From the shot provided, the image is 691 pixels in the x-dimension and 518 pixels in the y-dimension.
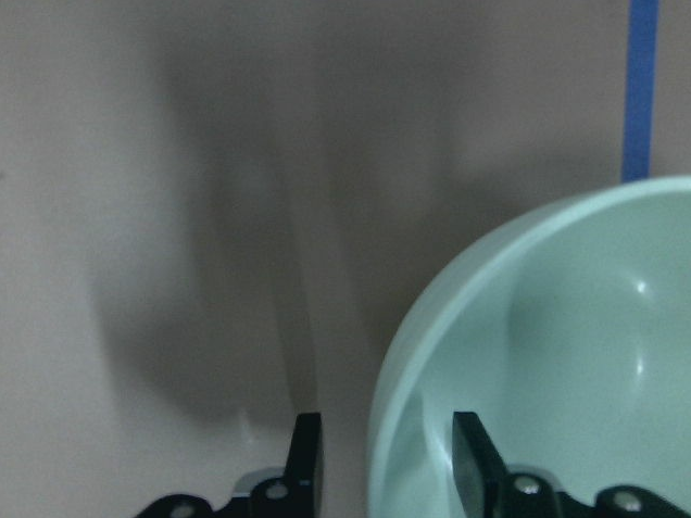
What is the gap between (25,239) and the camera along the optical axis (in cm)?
13.3

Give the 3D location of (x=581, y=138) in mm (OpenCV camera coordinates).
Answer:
(74, -38, 157)

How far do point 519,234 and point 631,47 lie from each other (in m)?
0.092

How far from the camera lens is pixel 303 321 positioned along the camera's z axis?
15.2 cm

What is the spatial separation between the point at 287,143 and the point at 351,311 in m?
0.053

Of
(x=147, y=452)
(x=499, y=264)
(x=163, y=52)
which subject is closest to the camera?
(x=499, y=264)

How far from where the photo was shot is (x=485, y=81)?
0.485 feet

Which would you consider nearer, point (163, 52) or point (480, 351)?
point (163, 52)

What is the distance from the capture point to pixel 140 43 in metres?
0.129

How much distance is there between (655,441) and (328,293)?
4.43 inches

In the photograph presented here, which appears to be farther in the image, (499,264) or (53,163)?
(53,163)

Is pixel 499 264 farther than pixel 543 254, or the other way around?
pixel 543 254

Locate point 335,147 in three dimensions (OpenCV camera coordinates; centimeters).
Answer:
(-0.3, -3.2, 14.3)

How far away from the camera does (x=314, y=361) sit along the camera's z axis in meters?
0.155

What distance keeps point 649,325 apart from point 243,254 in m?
0.126

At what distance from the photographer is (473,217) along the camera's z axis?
0.155 m

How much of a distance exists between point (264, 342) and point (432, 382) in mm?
52

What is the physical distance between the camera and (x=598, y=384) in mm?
163

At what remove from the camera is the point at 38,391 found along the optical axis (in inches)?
5.59

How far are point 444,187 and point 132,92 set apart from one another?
0.090 m

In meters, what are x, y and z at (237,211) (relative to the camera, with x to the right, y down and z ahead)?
(-0.030, -0.013, 0.142)

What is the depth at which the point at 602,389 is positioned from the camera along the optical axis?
0.162 metres

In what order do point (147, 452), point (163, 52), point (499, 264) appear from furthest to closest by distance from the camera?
point (147, 452), point (163, 52), point (499, 264)
